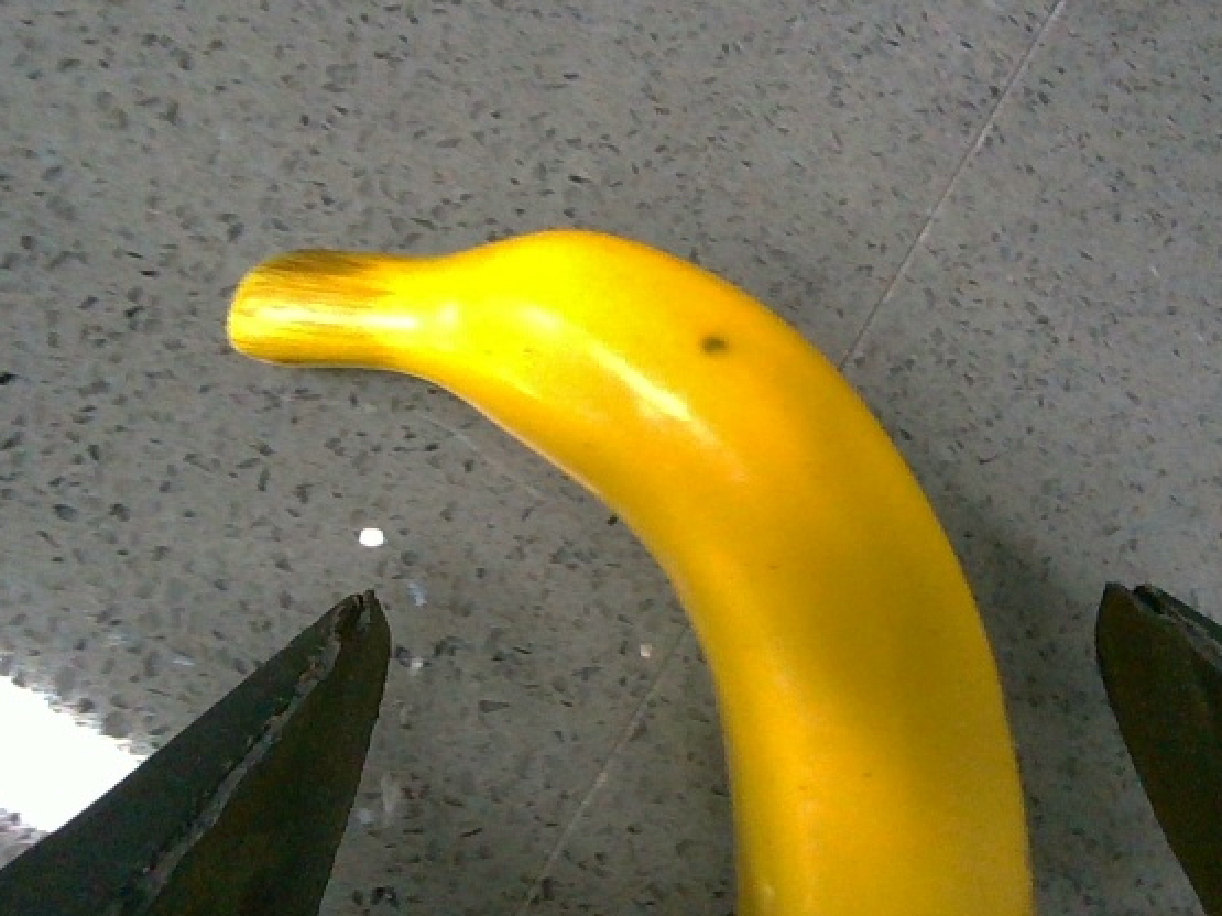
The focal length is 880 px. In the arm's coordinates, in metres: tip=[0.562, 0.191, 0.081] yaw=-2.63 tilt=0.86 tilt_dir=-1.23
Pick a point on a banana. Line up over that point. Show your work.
Banana: at (817, 536)
Going straight down, the gripper lands at: (685, 620)
Offset right in the image ~ 0.015 m
Offset up in the image ~ 0.010 m
Image right, in the arm's axes = (cos(yaw), sin(yaw)) = (cos(-2.63), sin(-2.63)) = (-0.872, -0.490)
Image up, in the arm's axes = (-sin(yaw), cos(yaw)) = (0.490, -0.872)
Move = offset right * image right + offset up * image up = 0.015 * (-0.872, -0.490) + 0.010 * (0.490, -0.872) = (-0.008, -0.016) m
New position = tip + move = (0.562, 0.191) + (-0.008, -0.016) = (0.554, 0.175) m
Length of the move = sqrt((-0.008)**2 + (-0.016)**2) = 0.018 m
Already lined up (within 0.02 m)? 0.018 < 0.02, so yes
